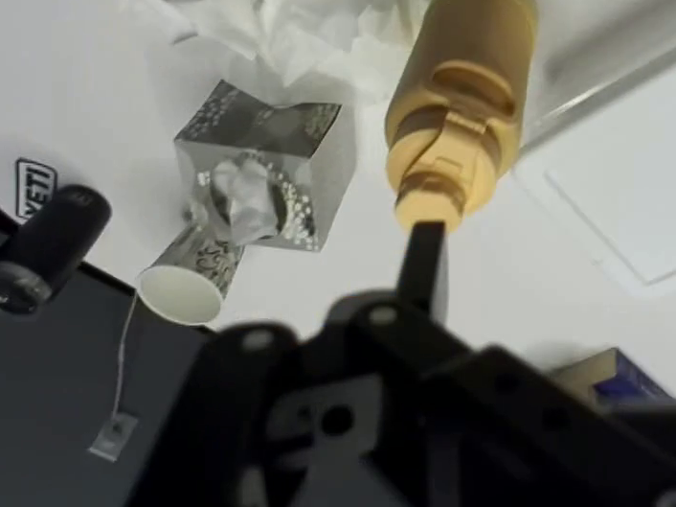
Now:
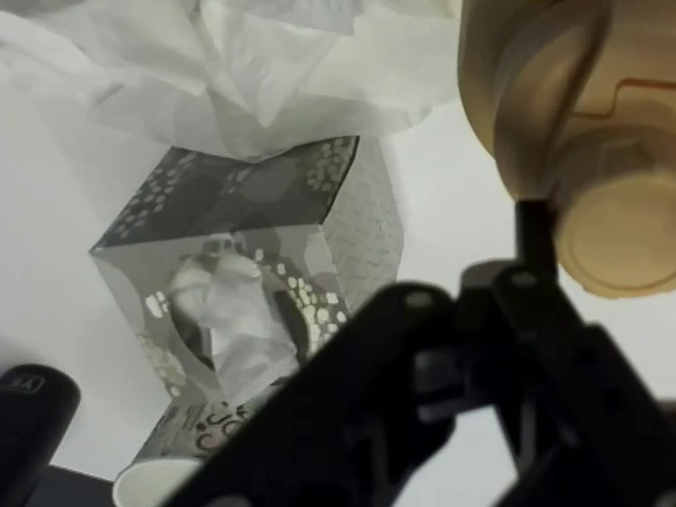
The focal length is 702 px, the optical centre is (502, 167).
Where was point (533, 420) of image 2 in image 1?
on the gripper
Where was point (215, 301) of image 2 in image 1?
[239, 185]
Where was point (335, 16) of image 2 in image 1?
[341, 41]
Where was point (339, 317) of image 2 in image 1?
[307, 210]
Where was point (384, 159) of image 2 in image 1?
[354, 120]
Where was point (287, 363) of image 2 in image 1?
[271, 229]
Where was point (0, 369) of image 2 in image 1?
[60, 184]
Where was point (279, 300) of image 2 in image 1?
[274, 192]
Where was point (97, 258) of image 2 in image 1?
[176, 145]
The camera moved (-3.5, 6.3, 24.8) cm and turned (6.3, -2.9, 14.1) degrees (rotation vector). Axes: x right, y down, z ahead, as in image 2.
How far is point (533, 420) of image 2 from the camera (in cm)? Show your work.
Same point in image 1: it moves with the camera, so can't triangulate
Estimated depth ≈ 10.3 cm
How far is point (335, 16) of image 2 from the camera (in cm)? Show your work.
Same point in image 1: (341, 41)
Lens distortion: small
Without the rotation = (341, 41) rotated by (-6.3, 2.9, -14.1) degrees = (363, 157)
Shift in y = 157 - 16 = 141 px
Pixels from centre = 157 - 167 = -10 px
Depth = (focal length · move down - pixels from centre · move ahead) / shift = (702 · 6.3 - (-10) · 24.8) / 141 = (4422.6 - (-248)) / 141 = 4670.6 / 141 = 33.1 cm
